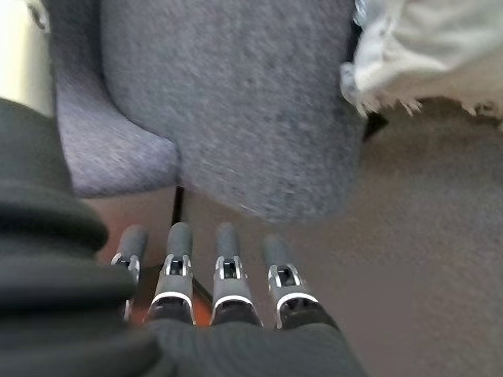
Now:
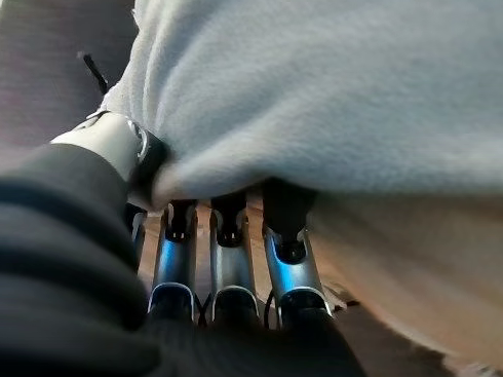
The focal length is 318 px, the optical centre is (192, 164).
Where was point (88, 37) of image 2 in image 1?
out of view
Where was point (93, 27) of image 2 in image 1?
out of view
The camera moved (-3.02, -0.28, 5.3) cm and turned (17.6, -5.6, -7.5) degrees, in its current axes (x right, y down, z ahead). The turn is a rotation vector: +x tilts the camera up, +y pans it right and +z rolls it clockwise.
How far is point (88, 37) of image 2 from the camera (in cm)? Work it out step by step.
Same point in image 1: out of view, so can't triangulate
Depth by eye ~ 71.3 cm
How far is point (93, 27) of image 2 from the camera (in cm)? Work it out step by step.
Same point in image 1: out of view, so can't triangulate
Depth by eye ~ 70.9 cm
